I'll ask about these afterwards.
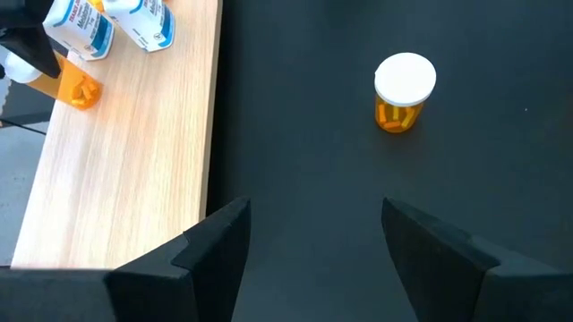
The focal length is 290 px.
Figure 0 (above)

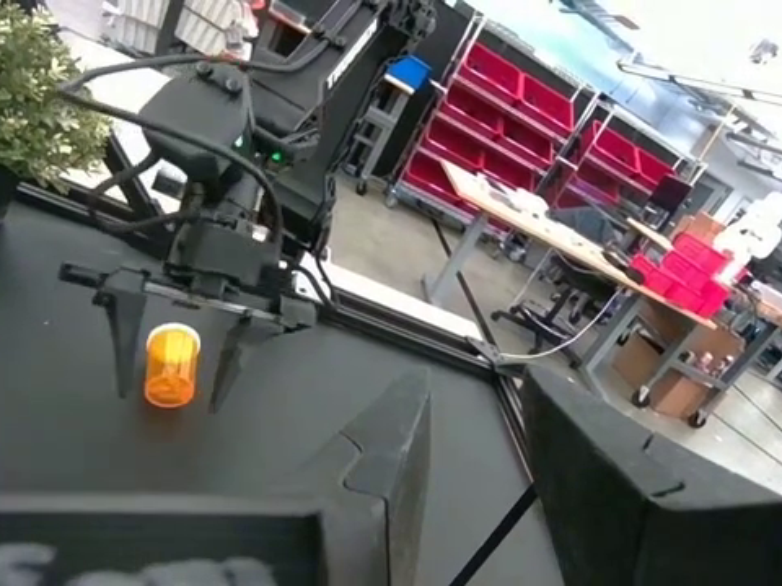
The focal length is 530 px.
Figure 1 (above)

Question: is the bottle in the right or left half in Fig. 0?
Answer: left

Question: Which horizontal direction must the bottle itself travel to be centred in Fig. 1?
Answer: right

